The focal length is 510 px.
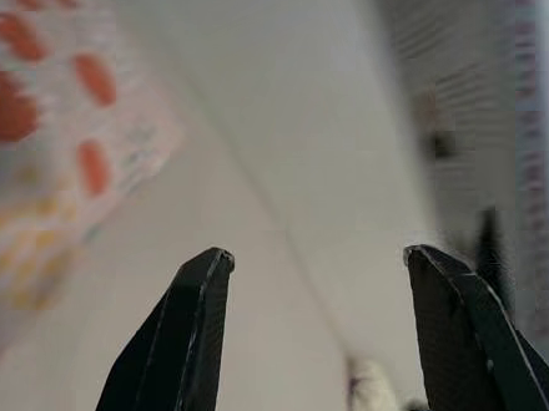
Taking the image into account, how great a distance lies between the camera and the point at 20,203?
0.39 meters

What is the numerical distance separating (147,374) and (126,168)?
0.57m

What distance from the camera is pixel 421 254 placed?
4.18 inches

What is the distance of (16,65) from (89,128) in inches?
3.68

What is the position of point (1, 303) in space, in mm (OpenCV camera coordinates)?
(-192, 69, 365)

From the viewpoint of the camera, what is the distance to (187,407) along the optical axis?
0.07 metres

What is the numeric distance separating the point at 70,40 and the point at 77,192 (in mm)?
206

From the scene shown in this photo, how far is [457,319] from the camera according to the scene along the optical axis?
8.3 cm

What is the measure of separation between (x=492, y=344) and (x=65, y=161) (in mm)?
444

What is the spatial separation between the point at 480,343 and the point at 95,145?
508 millimetres

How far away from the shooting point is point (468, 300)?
0.269 ft

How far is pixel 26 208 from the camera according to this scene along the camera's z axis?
0.39m

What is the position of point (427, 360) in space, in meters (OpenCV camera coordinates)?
(0.029, 0.029, 0.097)

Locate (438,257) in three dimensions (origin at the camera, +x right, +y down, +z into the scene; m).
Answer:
(0.033, 0.010, 0.100)

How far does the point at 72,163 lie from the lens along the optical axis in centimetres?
47.1

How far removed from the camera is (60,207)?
43.3 cm

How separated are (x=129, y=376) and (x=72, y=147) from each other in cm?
44.8

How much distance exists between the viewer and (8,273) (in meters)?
0.37
